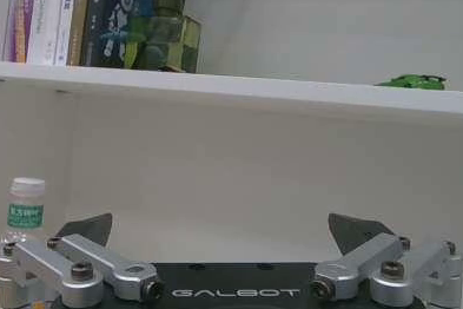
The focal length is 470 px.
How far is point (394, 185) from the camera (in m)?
0.612
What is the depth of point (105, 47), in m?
0.590
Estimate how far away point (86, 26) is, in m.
0.585
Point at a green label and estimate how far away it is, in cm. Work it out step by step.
Position in the image: (24, 216)
Opposite edges: (9, 215), (42, 218)
Size in the image = sqrt((42 - 9)^2 + (218 - 215)^2) = 33 px
True size: about 3.9 cm
Distance = focal length * true size / size in the image = 470 * 3.9 / 33 = 55.5 cm
